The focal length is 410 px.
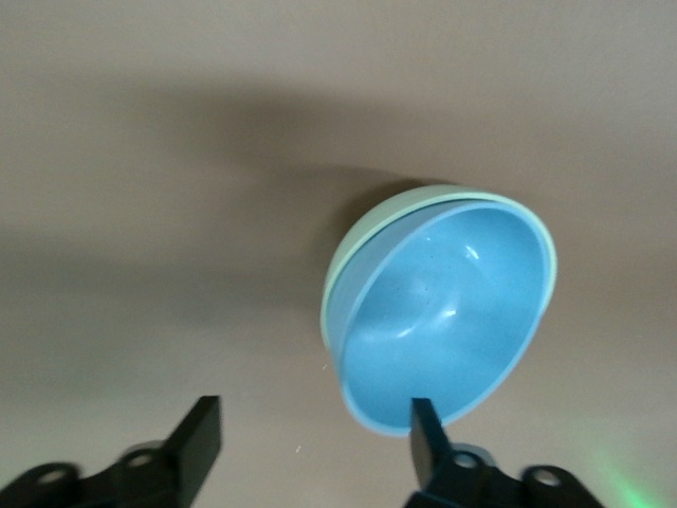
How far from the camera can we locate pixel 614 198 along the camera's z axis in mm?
290

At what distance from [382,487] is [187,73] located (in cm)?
41.7

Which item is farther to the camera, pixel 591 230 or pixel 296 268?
pixel 591 230

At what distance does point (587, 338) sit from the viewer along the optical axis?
1.197 ft

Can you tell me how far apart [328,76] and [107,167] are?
0.125 m

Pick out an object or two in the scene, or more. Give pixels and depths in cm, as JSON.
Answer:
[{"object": "green bowl", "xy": [349, 254], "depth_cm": 21.8}, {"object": "blue bowl", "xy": [449, 318], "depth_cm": 26.9}]

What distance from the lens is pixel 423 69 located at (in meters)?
0.219

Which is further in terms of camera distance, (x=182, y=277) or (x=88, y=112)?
(x=182, y=277)

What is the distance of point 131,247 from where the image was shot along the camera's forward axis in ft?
0.780

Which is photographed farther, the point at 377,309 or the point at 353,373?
the point at 377,309

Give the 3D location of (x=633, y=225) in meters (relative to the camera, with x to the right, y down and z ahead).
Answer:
(0.220, -0.025, 0.307)

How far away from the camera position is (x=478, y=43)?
218mm

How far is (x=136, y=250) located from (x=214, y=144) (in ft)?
0.261

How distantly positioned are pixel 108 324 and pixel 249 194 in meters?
0.127

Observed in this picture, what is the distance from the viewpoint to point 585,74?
23.9 cm

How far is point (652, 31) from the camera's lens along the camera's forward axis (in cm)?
23.3

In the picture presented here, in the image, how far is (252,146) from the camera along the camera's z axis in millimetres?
222

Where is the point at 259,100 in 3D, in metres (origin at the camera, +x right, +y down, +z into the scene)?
(-0.042, -0.082, 0.211)
